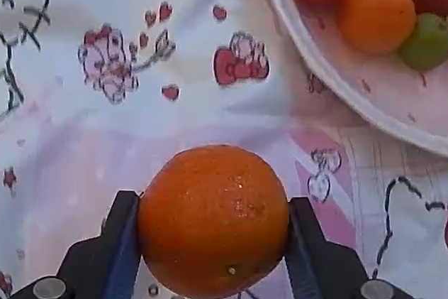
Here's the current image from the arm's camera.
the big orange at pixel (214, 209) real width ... 3.8 cm
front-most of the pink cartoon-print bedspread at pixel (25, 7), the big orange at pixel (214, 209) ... the big orange
